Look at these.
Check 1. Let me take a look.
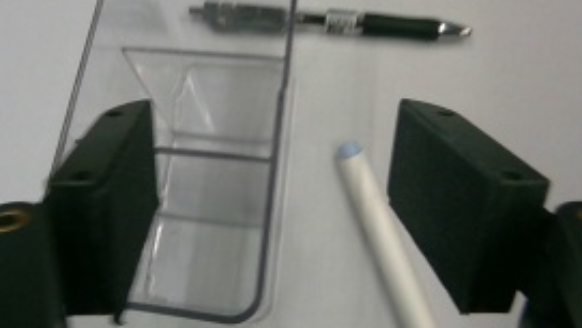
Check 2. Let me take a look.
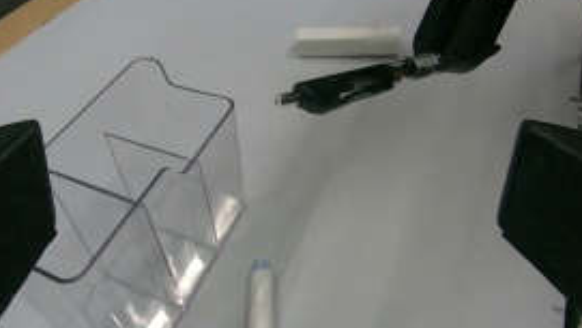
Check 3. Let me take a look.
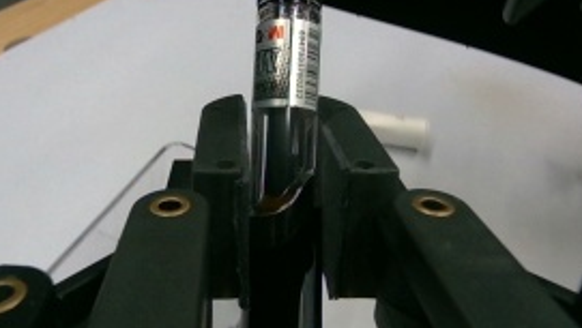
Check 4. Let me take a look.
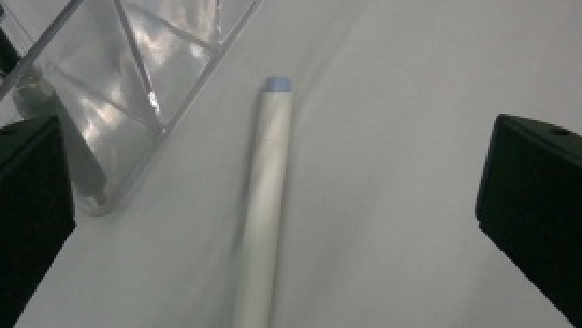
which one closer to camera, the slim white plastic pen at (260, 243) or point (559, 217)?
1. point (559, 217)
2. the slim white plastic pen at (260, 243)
1
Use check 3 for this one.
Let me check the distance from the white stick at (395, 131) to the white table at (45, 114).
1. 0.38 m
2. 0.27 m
2
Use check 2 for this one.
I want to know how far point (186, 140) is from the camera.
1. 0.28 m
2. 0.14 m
1
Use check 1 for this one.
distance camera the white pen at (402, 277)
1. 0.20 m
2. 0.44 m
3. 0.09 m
1
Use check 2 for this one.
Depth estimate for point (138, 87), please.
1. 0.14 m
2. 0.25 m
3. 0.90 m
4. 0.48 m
2
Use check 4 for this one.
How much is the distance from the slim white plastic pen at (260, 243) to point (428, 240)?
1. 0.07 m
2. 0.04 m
1
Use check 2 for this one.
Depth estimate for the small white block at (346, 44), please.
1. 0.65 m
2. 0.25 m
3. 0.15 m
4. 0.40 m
4
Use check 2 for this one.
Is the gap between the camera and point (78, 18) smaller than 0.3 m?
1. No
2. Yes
1
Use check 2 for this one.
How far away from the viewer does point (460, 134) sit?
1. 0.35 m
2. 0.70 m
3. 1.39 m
1
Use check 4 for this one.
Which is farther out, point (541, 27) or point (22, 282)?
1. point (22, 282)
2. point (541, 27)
2
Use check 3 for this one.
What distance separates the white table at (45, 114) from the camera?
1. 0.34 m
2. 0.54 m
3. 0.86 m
1
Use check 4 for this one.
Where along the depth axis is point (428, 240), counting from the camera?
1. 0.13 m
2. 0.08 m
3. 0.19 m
3
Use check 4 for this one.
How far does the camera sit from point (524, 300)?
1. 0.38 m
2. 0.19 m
2
